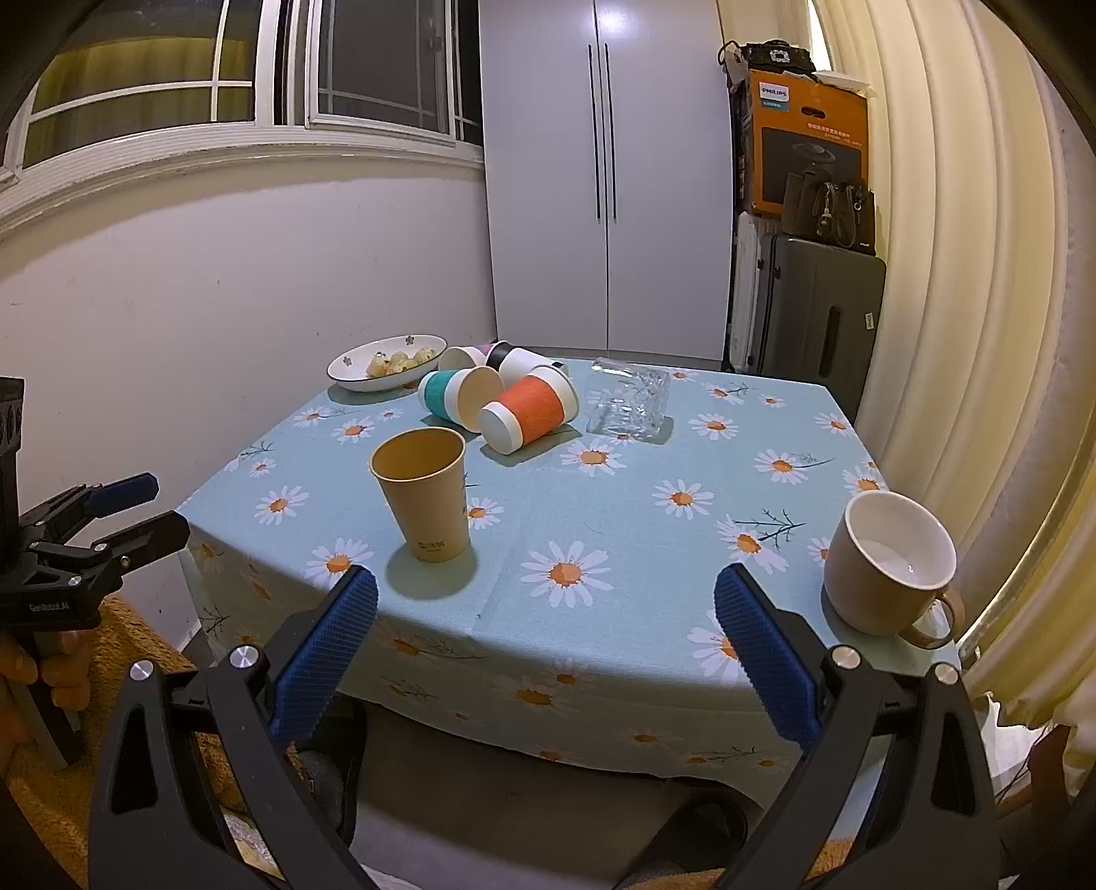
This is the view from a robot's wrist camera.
Question: Figure out the length of the tan paper cup seen at [436, 489]. No need to be exact. Tell me briefly.
Answer: Around 10 centimetres, longest side.

Question: Determine the physical width of the tan paper cup seen at [436, 489]. No need to be exact. Tell me briefly.
Answer: The tan paper cup seen at [436, 489]: about 6 centimetres.

Question: Tell me the distance from the viewpoint to the tan mug seen at [892, 554]. No need to be exact. Tell me briefly.
Answer: It's roughly 25 centimetres from the lens.

